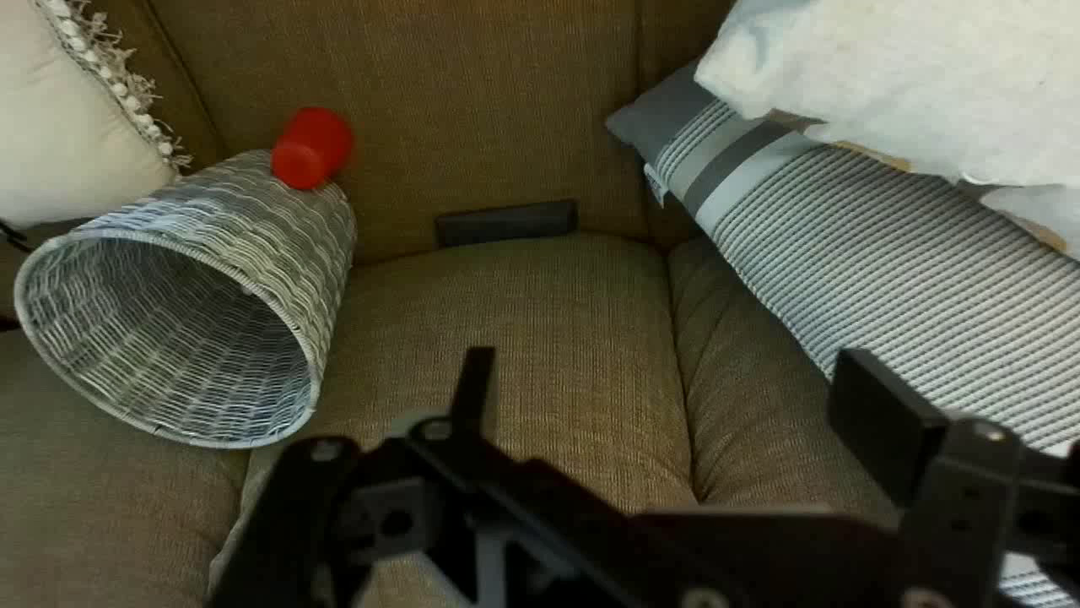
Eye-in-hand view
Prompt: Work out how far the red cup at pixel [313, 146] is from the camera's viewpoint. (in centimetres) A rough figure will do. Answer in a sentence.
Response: The camera is separated from the red cup at pixel [313, 146] by 68cm.

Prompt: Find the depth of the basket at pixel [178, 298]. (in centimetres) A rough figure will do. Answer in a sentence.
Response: The distance between the lens and the basket at pixel [178, 298] is 77cm.

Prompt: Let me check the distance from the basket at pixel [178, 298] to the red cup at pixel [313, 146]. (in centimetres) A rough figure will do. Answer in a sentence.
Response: The red cup at pixel [313, 146] lies at a distance from the basket at pixel [178, 298] of about 28cm.

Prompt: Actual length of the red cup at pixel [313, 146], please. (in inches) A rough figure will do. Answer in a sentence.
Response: Taking its longest dimension, the red cup at pixel [313, 146] measures about 4in.

